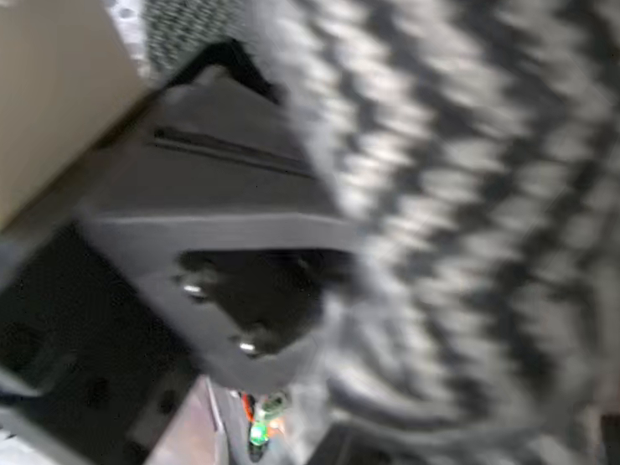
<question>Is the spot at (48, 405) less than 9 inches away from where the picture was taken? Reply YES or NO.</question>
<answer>YES</answer>
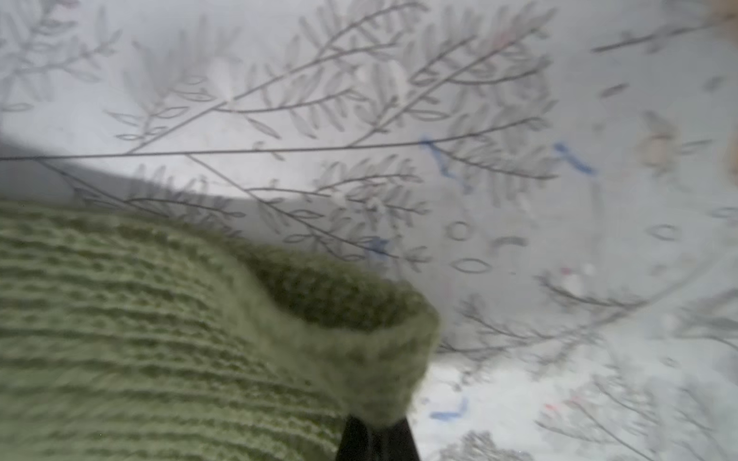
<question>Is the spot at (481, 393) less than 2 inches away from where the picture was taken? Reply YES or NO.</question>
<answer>NO</answer>
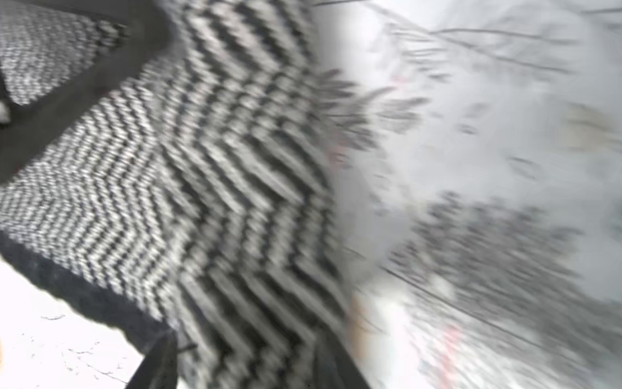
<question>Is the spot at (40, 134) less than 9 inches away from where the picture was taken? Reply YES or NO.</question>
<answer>YES</answer>
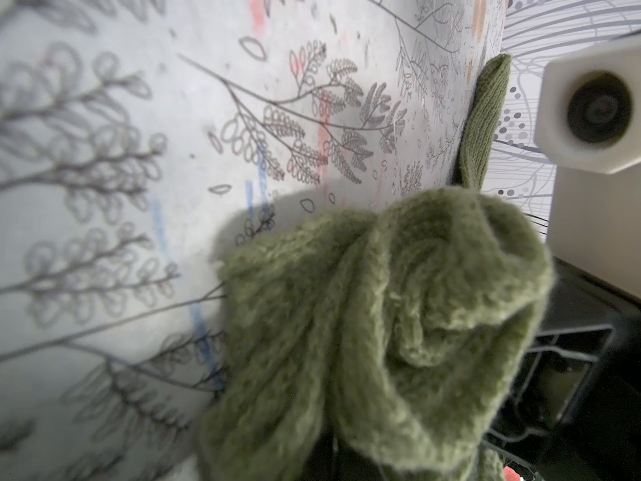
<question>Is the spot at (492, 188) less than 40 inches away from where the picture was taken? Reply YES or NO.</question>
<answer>YES</answer>
